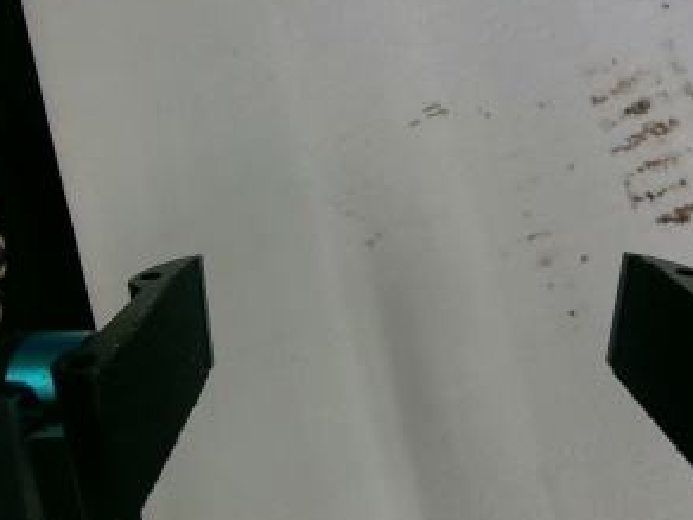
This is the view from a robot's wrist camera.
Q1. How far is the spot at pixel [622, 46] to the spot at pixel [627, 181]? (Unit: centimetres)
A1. Roughly 5.7 centimetres.

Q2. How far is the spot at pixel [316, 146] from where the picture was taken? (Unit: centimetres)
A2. Depth: 21.7 centimetres.

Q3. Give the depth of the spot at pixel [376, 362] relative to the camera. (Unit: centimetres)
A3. 20.6 centimetres.

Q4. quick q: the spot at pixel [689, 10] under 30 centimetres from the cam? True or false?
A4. true

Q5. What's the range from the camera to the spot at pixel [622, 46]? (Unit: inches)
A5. Somewhere near 8.1 inches.

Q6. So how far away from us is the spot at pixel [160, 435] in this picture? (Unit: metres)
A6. 0.081 metres.

